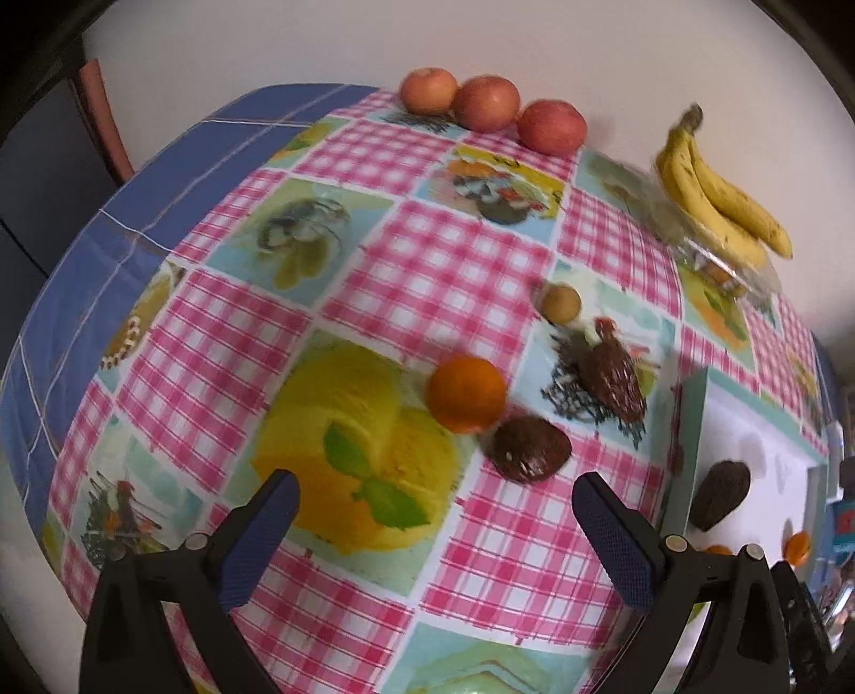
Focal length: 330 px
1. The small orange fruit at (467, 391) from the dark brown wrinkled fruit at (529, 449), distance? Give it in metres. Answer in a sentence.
The direct distance between the small orange fruit at (467, 391) and the dark brown wrinkled fruit at (529, 449) works out to 0.040 m.
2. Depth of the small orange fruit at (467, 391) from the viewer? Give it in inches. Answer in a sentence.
The distance between the lens and the small orange fruit at (467, 391) is 5.9 in.
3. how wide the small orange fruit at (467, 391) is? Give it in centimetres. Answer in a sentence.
The physical width of the small orange fruit at (467, 391) comes out to 3.8 cm.
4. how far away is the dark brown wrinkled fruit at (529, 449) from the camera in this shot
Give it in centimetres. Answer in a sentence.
From where the picture was taken, the dark brown wrinkled fruit at (529, 449) is about 14.5 cm away.
